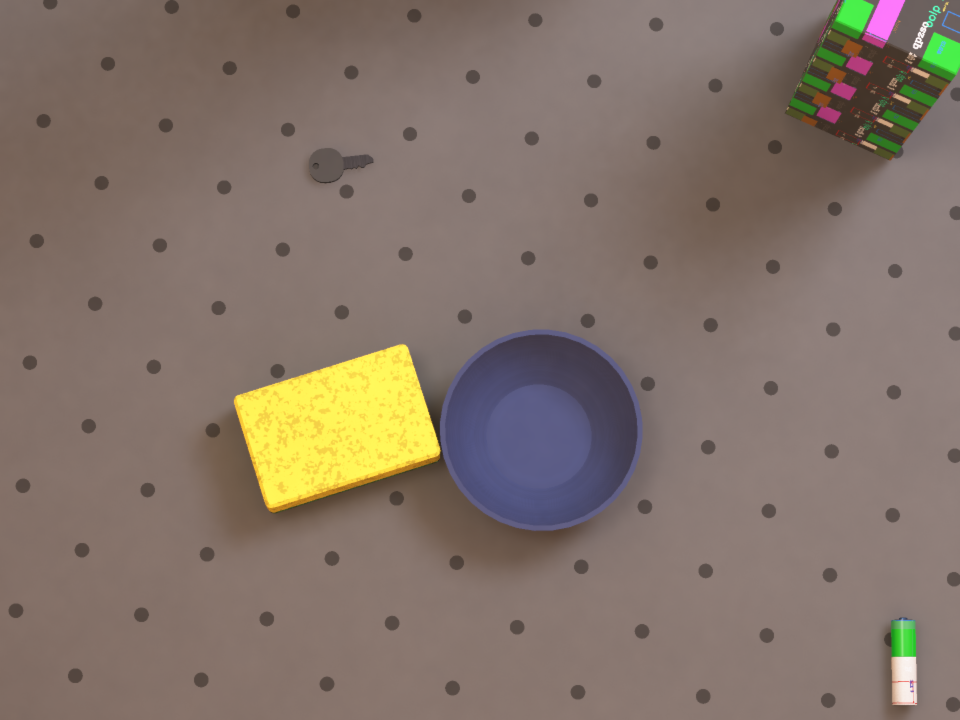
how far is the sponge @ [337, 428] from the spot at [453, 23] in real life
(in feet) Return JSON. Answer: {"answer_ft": 0.9}
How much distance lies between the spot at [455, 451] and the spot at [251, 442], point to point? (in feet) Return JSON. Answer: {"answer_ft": 0.4}
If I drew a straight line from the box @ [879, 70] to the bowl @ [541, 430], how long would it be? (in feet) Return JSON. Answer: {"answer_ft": 1.0}
